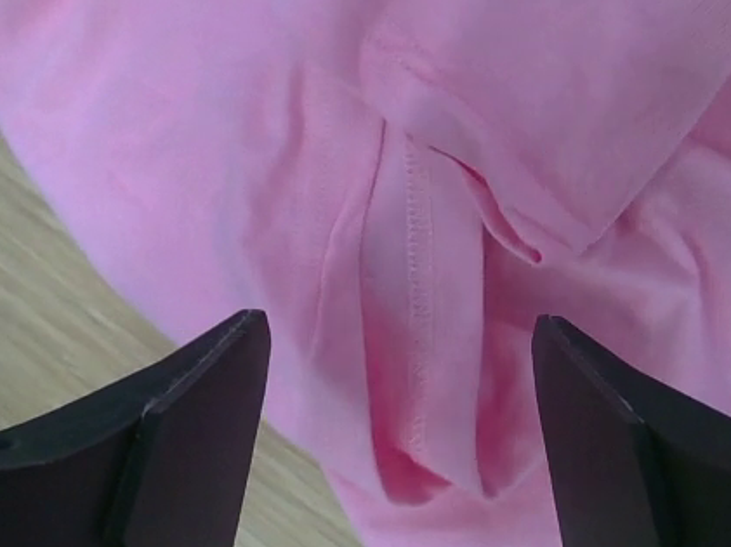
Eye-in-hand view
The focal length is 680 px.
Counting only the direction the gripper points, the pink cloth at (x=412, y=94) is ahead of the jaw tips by 0.061 metres.
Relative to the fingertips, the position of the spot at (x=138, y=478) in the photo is lower.
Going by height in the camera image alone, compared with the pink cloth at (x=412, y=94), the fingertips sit lower.
